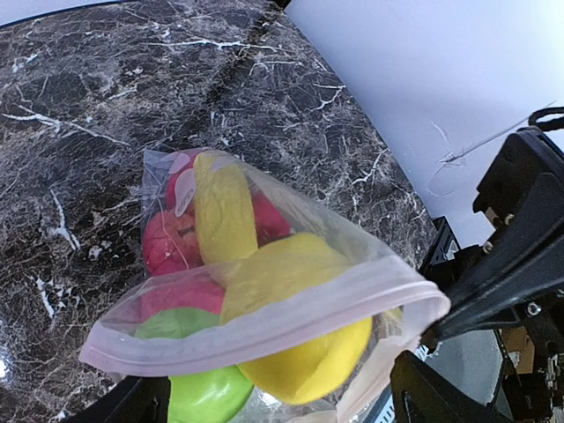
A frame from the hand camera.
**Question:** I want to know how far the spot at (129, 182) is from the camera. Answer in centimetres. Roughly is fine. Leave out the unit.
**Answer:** 31

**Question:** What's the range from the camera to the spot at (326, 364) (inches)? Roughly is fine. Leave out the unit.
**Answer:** 4

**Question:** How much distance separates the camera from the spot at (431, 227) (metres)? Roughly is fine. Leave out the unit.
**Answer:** 0.64

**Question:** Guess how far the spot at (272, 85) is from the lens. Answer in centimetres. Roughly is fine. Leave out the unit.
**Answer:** 50

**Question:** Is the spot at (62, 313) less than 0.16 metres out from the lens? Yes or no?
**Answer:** No

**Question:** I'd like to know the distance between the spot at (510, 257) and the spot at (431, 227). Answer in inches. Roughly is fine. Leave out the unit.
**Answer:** 25

